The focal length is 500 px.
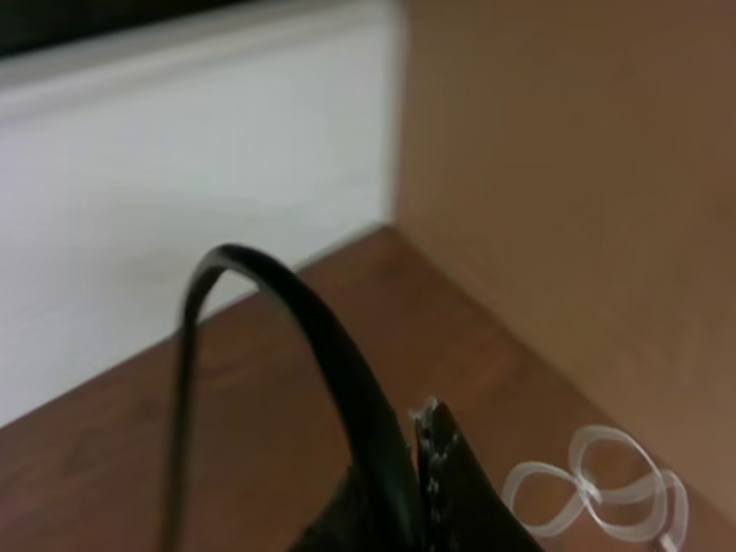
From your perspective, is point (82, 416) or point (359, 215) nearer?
point (82, 416)

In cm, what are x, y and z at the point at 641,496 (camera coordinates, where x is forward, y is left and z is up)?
(59.2, -34.0, -27.3)

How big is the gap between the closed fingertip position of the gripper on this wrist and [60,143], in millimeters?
484

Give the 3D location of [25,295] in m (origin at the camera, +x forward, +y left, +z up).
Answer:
(0.525, 0.347, -0.019)

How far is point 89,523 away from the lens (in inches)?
22.29

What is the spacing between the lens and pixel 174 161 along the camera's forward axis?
1.769 ft

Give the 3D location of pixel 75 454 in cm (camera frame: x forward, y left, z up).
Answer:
(61.6, 34.8, -21.4)

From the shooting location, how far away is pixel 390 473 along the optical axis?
70 mm

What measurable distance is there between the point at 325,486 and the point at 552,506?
27.4 centimetres

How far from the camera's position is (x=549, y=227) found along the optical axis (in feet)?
1.983

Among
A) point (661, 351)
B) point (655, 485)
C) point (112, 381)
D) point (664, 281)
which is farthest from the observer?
point (112, 381)

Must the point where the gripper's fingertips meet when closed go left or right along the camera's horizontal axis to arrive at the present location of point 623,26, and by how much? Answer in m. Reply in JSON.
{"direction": "right", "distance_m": 0.224}

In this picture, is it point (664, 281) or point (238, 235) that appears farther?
point (238, 235)

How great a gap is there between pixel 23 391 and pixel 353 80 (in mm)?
536

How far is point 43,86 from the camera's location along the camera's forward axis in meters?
0.432

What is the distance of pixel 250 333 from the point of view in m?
0.739

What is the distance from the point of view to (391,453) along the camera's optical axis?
2.80 inches

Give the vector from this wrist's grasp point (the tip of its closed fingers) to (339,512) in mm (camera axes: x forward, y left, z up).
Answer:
(-31, 10, 4)

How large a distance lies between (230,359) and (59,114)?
1.229 ft

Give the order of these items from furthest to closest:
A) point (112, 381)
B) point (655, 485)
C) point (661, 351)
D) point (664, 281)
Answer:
point (112, 381)
point (655, 485)
point (661, 351)
point (664, 281)

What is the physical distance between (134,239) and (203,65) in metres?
0.204

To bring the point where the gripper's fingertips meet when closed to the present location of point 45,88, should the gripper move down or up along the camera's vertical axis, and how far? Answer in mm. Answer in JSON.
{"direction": "up", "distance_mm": 193}

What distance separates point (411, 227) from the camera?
2.784 ft

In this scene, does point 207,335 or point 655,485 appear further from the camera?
point 207,335

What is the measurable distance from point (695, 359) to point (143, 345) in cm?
67.2

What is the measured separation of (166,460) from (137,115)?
0.397 metres

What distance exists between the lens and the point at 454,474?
0.230 ft
